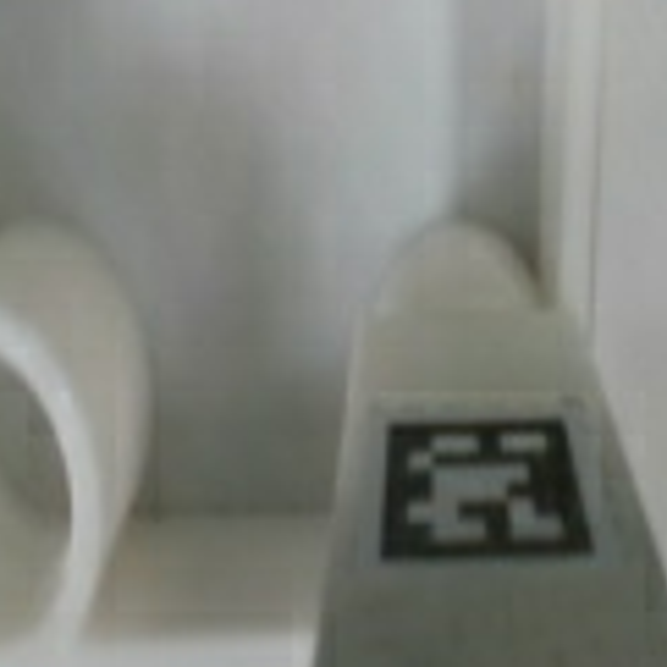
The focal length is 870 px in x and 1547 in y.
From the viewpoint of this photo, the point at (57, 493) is 156 mm away.
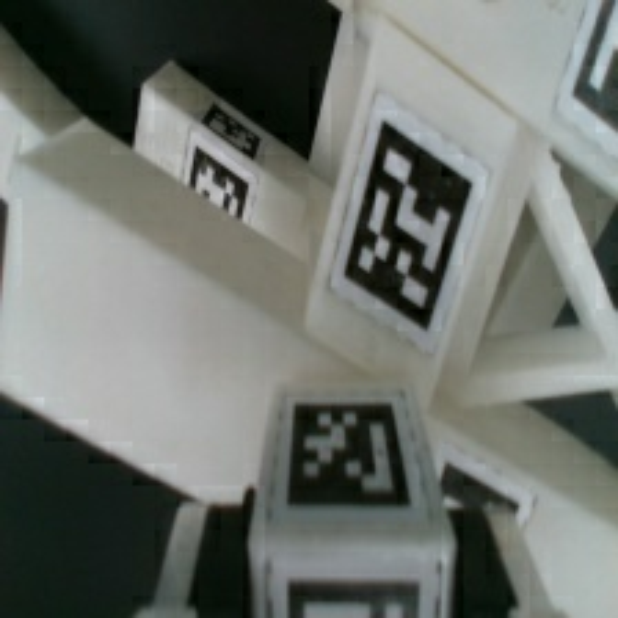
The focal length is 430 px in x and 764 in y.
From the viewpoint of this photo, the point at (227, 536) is 68 mm away.
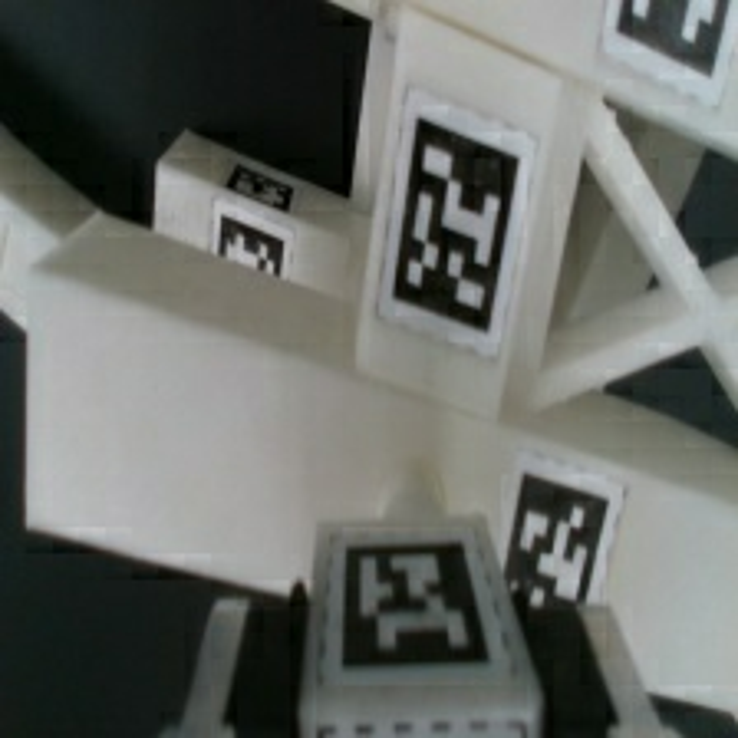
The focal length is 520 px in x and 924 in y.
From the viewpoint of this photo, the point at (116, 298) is 97 mm away.
